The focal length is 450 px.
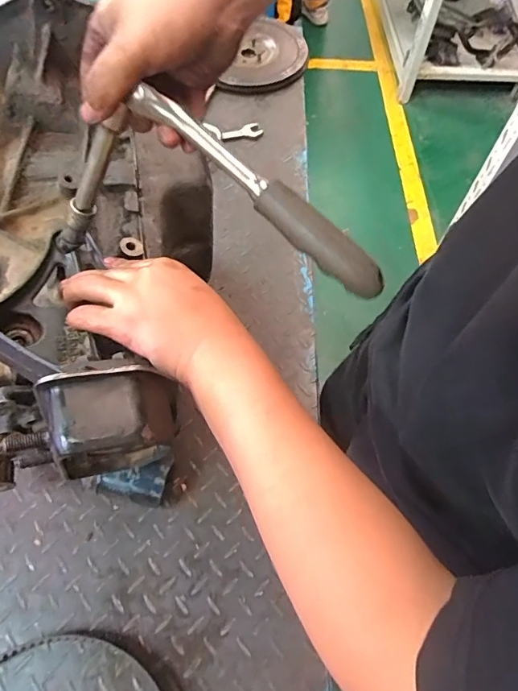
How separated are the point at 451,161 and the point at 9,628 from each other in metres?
2.075

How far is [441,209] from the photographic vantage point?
5.872ft

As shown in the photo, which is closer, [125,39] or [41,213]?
[125,39]

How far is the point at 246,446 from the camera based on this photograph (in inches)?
11.33

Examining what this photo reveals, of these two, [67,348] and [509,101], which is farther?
[509,101]

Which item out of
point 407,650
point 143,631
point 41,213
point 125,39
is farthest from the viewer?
point 143,631

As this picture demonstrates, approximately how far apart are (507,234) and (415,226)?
159.8 centimetres

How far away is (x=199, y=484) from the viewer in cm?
61.4

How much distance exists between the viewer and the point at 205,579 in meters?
0.557

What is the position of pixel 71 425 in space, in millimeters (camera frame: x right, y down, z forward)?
(-107, 46, 259)

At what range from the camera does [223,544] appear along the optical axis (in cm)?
57.6

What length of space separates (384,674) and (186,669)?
402 millimetres

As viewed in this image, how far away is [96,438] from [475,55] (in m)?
2.513

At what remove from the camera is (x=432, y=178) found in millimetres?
1880

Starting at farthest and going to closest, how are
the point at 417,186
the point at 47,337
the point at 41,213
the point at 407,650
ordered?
the point at 417,186
the point at 41,213
the point at 47,337
the point at 407,650

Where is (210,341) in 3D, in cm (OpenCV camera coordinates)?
(-3.4, -0.3, 31.9)

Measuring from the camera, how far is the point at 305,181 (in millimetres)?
894

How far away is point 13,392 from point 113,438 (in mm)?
185

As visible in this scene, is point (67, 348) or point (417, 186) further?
point (417, 186)

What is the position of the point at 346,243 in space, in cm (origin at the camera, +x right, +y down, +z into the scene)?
(6.1, -7.1, 31.5)

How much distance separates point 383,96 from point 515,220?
7.193 feet

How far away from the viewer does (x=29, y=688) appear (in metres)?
0.503

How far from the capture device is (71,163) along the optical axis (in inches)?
19.90
